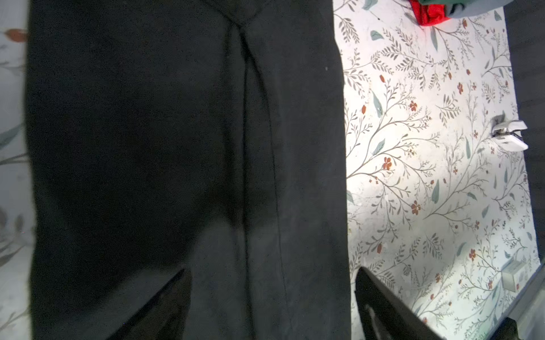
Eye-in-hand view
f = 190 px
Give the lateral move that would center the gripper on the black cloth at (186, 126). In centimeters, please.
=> 5.5 centimeters to the left
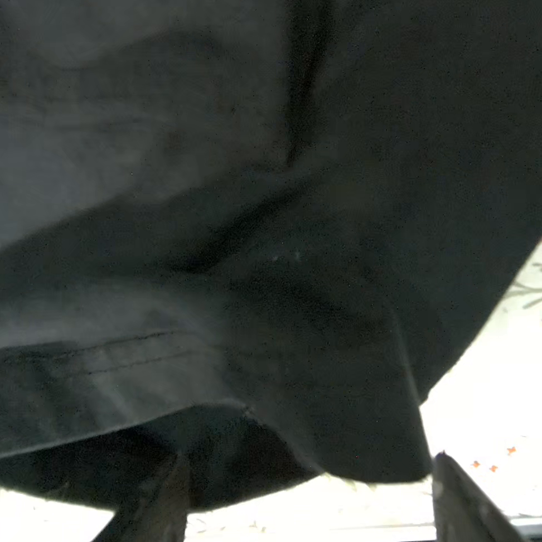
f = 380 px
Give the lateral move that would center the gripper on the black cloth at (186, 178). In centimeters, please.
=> 3.1 centimeters to the left
